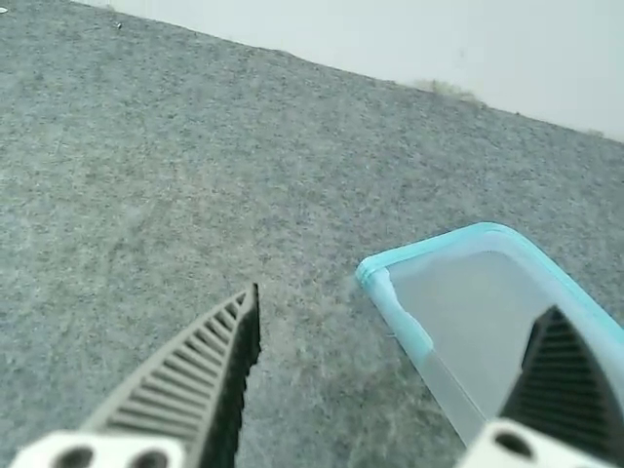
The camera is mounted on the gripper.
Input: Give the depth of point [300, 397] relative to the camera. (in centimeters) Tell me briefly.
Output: Around 20.8 centimetres.
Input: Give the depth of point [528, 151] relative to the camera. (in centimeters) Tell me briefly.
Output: Around 35.7 centimetres.
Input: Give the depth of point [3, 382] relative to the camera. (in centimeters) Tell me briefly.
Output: Around 19.5 centimetres.
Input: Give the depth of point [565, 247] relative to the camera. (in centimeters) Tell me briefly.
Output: Around 30.4 centimetres.
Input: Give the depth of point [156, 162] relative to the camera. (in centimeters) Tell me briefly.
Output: Around 28.6 centimetres.
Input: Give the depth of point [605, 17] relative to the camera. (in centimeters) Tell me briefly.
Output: Around 31.7 centimetres.
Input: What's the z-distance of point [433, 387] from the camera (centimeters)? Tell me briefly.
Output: Roughly 21.9 centimetres.
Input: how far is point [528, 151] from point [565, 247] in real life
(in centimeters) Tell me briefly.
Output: 9.2 centimetres
